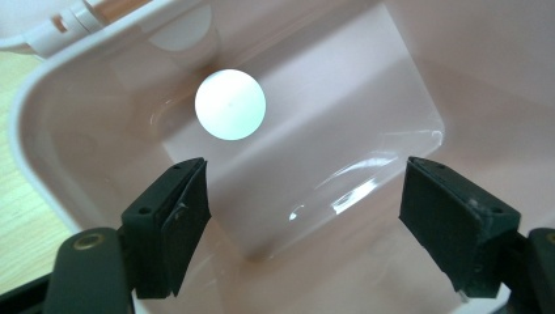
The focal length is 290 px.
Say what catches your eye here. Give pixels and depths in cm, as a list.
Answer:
- round white cap (231, 104): 15.9 cm
- box (340, 162): 23.2 cm

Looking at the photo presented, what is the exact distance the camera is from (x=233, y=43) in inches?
8.16

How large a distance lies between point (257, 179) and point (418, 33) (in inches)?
6.55

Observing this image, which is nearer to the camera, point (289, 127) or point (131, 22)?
point (131, 22)

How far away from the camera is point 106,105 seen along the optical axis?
0.13 metres

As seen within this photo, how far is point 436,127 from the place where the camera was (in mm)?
240

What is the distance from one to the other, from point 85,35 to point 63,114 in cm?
3.3

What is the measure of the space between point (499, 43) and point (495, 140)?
6.4cm

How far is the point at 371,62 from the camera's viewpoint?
0.23 meters

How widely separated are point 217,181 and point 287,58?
108 mm

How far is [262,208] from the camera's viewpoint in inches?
8.97

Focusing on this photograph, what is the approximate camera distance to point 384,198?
0.747 ft

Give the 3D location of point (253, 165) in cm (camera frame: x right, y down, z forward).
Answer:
(-1.9, 0.6, 22.2)

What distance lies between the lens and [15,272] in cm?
20.8

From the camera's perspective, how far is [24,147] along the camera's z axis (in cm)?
8.5

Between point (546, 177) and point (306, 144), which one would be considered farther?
point (306, 144)

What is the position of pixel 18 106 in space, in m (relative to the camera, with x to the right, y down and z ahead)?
(-0.076, -0.015, 0.083)

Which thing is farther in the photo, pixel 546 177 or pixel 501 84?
pixel 501 84
